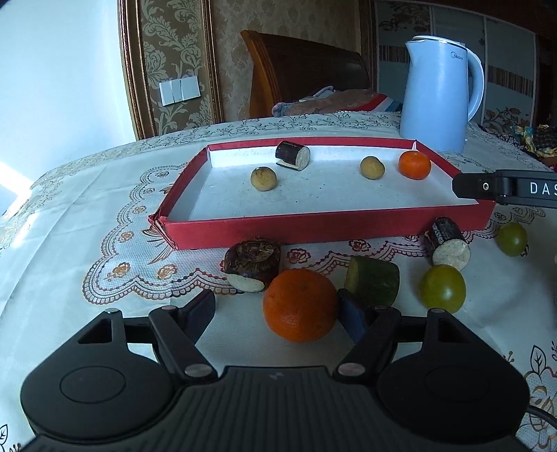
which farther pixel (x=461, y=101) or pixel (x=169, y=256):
pixel (x=461, y=101)
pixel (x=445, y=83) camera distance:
34.6 centimetres
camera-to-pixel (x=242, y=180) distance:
31.2 centimetres
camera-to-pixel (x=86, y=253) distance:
21.1 centimetres
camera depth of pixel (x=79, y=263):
20.0 centimetres
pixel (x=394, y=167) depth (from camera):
33.0 centimetres
